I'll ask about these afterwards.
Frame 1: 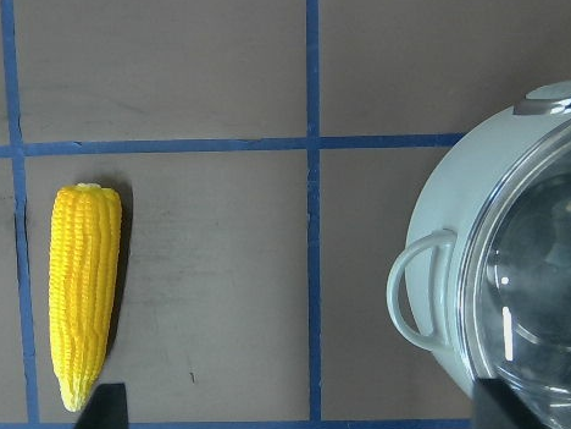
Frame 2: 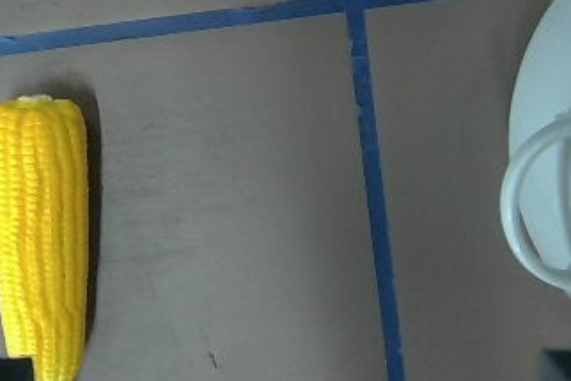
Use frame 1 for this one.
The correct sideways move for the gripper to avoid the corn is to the right.
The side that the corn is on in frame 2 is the left.
